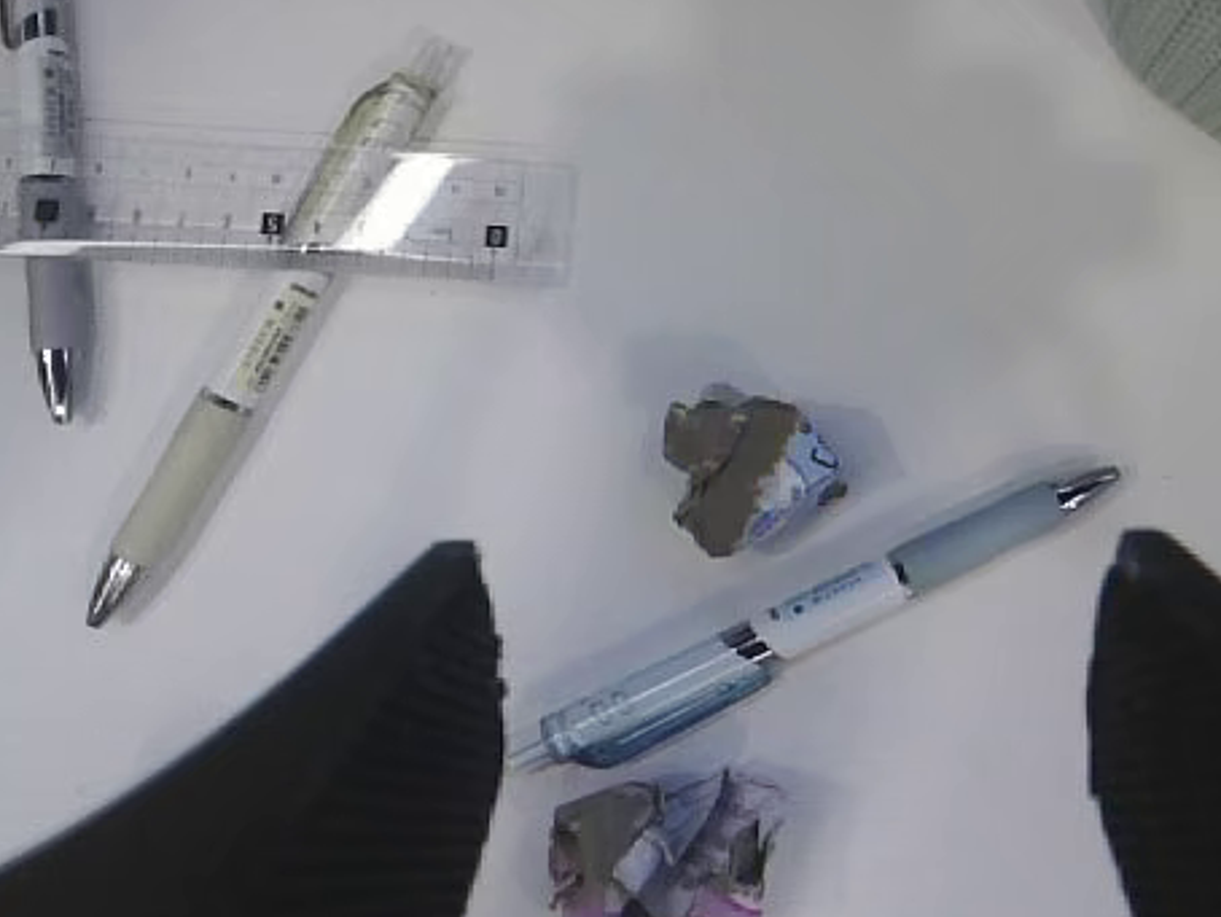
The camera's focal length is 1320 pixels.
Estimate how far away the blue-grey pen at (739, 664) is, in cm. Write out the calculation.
Physical size: about 14.5 cm
Edges: (518, 771), (1117, 483)
Size in the image = sqrt((1117 - 518)^2 + (771 - 483)^2) = 665 px
Depth = focal length * physical size / size in the image = 1320 * 14.5 / 665 = 28.8 cm
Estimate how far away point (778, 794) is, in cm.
27.9
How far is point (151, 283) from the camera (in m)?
0.307
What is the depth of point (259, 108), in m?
0.316
